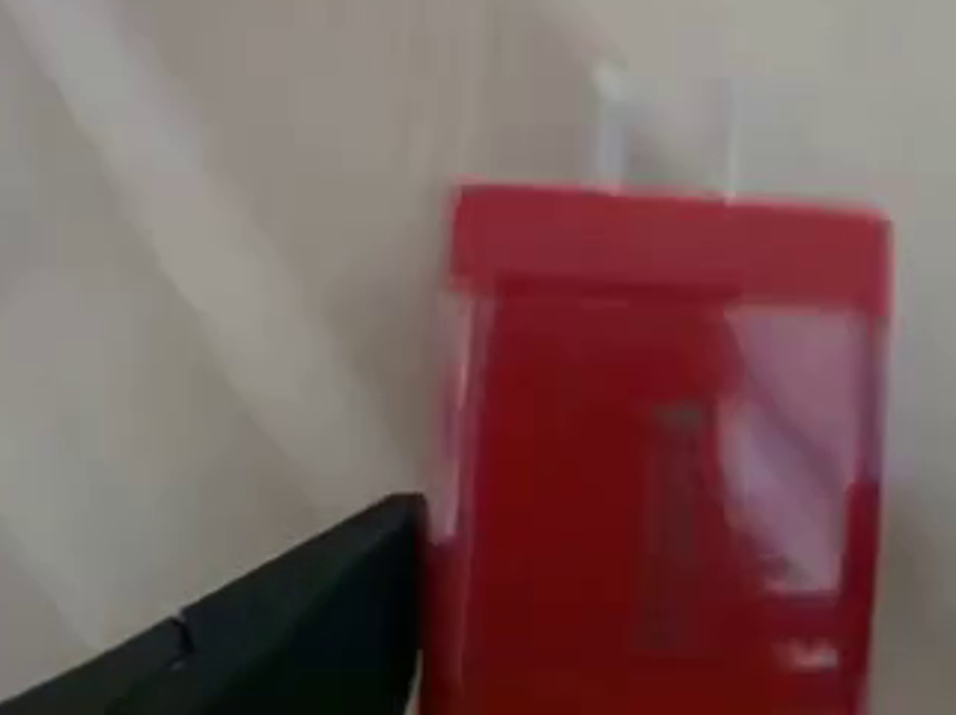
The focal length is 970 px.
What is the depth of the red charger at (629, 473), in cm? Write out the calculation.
True span ≈ 4.3 cm
Endpoints: (440, 464), (881, 487)
Apparent span = sqrt((881 - 440)^2 + (487 - 464)^2) = 442 px
Distance = focal length * true span / apparent span = 970 * 4.3 / 442 = 9.4 cm
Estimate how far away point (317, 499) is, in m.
0.118
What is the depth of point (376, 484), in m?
0.119
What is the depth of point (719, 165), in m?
0.123
